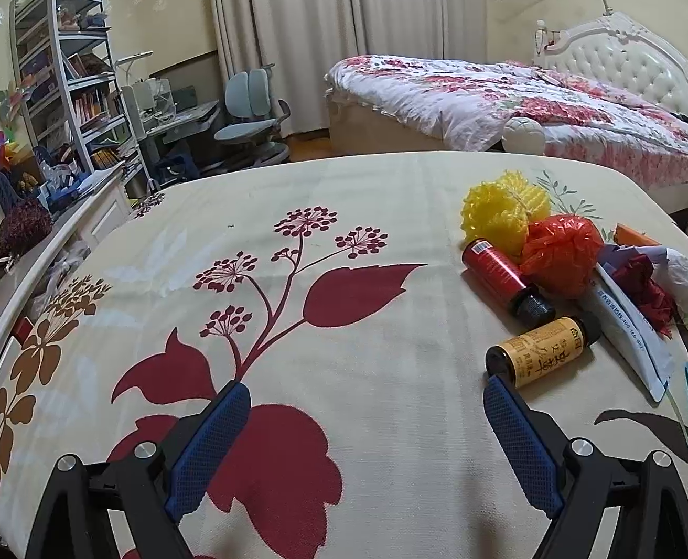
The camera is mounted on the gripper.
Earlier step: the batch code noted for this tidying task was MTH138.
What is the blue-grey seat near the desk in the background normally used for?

It is used for sitting on, such as while working at the desk.

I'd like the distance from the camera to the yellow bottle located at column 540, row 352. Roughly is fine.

~13 cm

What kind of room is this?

A bedroom

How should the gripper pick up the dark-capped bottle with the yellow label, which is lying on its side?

Close the fingers gently across the middle of its body so it doesn't roll away.

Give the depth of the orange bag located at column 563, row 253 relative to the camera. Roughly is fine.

~14 cm

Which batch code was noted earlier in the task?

The batch code noted earlier was MTH138.

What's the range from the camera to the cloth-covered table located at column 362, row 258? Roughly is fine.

~23 cm

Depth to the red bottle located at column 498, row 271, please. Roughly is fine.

~17 cm

